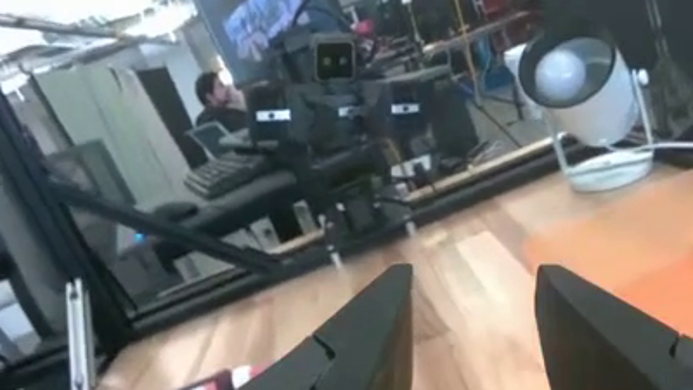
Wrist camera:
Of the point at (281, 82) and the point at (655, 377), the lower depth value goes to the point at (655, 377).
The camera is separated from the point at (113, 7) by 4449 mm.
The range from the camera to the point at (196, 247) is 769 mm.
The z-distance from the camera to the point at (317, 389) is 62 mm.
